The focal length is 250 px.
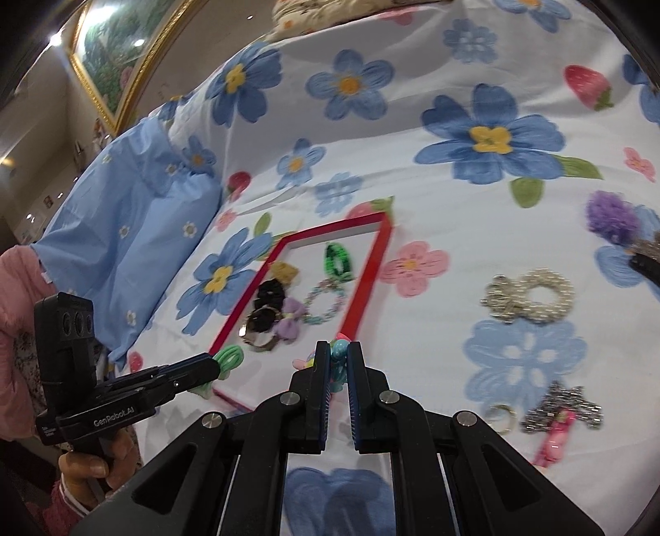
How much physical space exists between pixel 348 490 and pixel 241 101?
2.410 ft

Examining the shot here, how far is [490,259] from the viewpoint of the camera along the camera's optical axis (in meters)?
0.229

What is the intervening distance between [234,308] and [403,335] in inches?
11.64

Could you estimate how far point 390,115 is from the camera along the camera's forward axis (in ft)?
1.376

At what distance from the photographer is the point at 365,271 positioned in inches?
10.96

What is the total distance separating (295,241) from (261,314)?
165 mm

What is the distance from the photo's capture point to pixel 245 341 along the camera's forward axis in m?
0.321

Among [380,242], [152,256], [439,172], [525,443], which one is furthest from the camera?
[152,256]

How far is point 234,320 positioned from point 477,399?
1.122 ft

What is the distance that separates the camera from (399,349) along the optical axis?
0.223 metres

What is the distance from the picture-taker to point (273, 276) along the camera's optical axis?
1.283ft

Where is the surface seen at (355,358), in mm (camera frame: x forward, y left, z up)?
(105, -9, -32)

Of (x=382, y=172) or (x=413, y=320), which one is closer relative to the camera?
(x=413, y=320)

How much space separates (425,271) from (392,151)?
0.971 feet

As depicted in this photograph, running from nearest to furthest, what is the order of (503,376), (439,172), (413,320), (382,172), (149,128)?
1. (503,376)
2. (413,320)
3. (439,172)
4. (382,172)
5. (149,128)

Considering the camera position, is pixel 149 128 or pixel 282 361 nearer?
pixel 282 361

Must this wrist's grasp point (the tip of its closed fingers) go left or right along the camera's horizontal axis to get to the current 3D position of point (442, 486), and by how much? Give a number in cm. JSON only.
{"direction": "right", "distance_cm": 2.3}

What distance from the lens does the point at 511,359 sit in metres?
0.162

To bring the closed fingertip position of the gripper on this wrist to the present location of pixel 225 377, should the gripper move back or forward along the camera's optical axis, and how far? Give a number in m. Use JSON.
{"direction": "forward", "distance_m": 0.065}

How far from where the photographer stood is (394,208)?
0.357 meters

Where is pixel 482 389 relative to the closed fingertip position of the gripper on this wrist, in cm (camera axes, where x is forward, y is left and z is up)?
(3.3, -11.3, -4.6)

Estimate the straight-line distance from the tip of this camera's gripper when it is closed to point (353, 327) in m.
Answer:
0.123

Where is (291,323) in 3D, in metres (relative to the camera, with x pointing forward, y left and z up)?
(0.296, 0.052, -0.048)

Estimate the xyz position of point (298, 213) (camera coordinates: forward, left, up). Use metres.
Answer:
(0.515, 0.077, 0.146)

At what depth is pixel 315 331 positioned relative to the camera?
0.290 meters

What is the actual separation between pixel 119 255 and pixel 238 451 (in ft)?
2.997

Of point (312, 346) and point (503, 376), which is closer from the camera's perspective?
point (503, 376)
